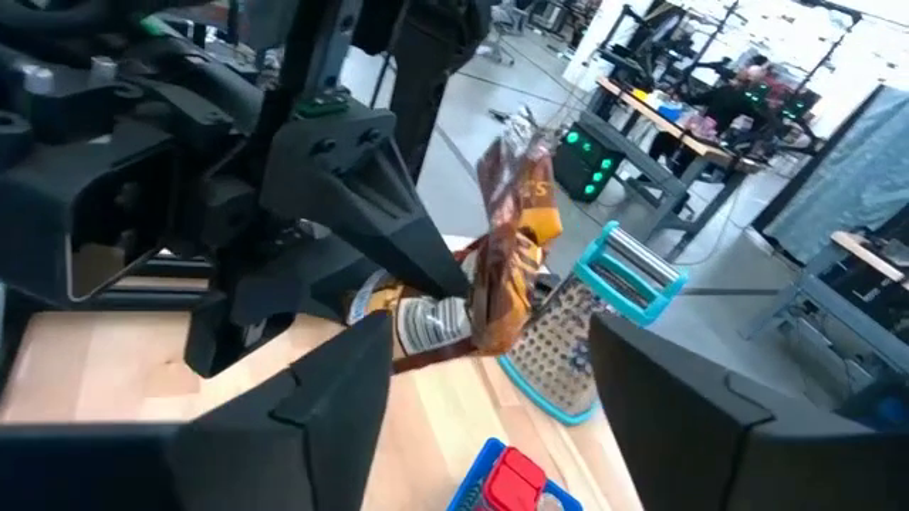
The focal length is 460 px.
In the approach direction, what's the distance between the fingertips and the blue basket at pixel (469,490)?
The forward distance from the fingertips along the approach axis to the blue basket at pixel (469,490) is 226 mm.

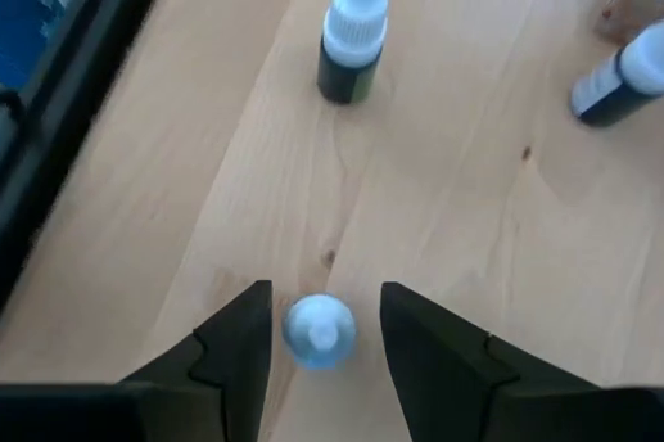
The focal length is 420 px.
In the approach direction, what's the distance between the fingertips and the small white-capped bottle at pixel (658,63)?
The forward distance from the fingertips along the approach axis to the small white-capped bottle at pixel (658,63) is 25 mm.

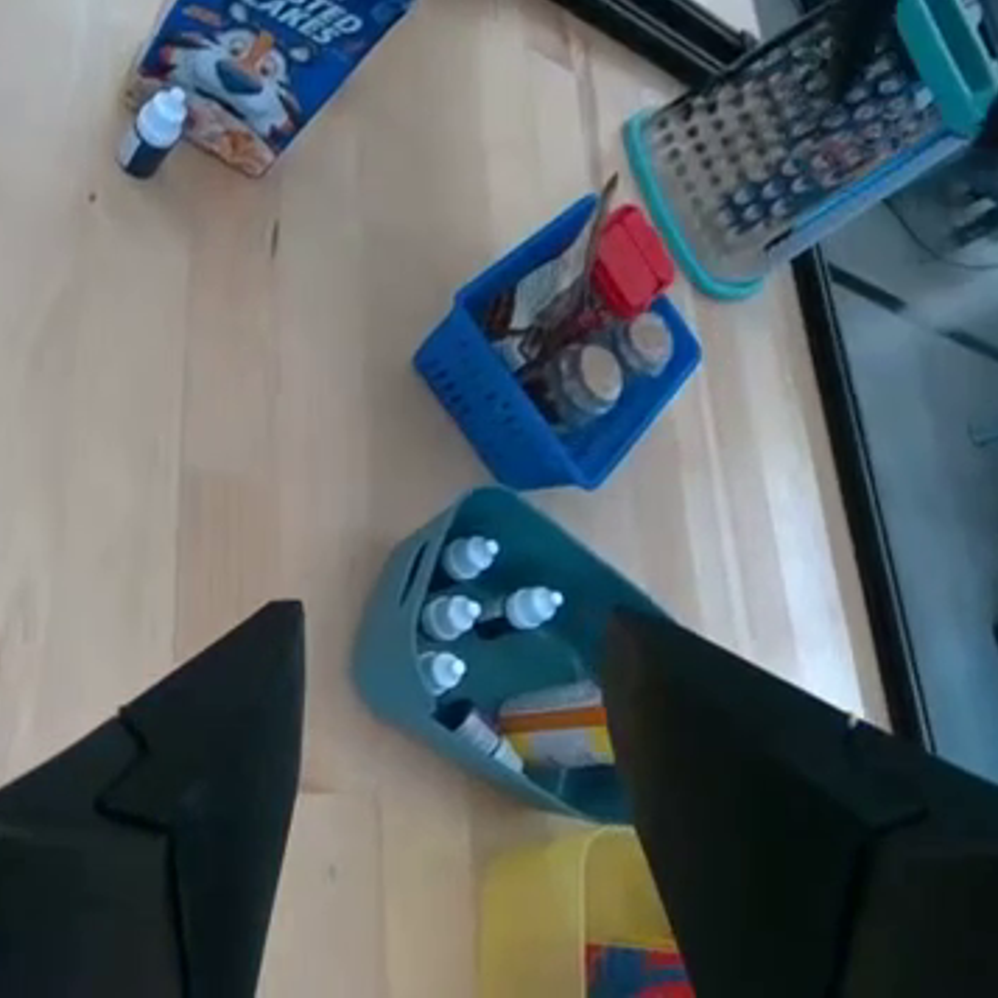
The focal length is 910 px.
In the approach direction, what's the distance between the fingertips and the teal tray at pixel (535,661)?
The forward distance from the fingertips along the approach axis to the teal tray at pixel (535,661) is 295 mm.

